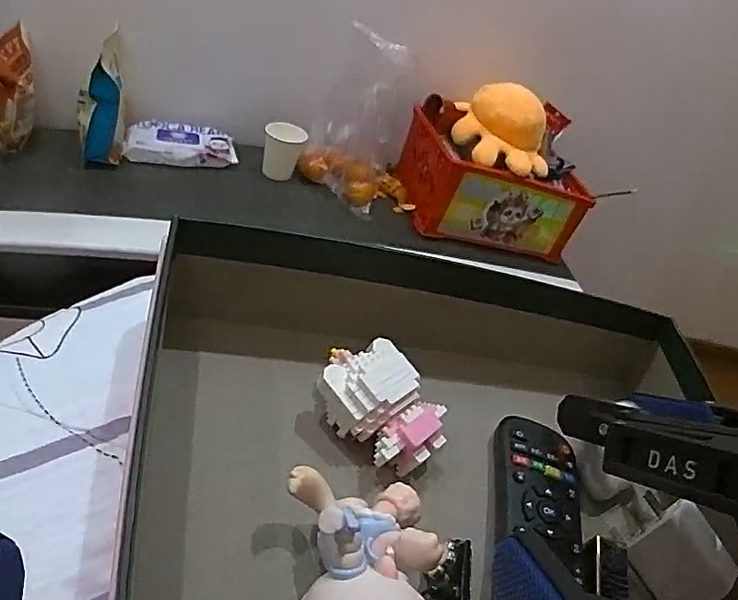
Which is further off, the pink doll figurine at pixel <359, 596> or the black remote at pixel <534, 504>? Answer in JSON.
Answer:
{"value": "black remote"}
Can you tell me which is farther away, pixel <60, 217> or pixel <511, 9>? Answer in JSON.
Answer:
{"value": "pixel <511, 9>"}
Depth of pixel <289, 249> from the viewer, in cm? Answer in JSON.
Answer:
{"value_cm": 23.5}
Could you work out the distance between the black remote at pixel <534, 504> and the pink doll figurine at pixel <359, 596>, in cm? Answer in JSON.
Answer:
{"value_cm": 11.3}
Report the depth value at pixel <459, 281>. (Unit: cm) Answer in JSON.
Answer:
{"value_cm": 26.4}
What is the range offset of pixel <338, 341> behind pixel <427, 583>, in cm? Answer in JSON.
Answer:
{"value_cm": 7.5}
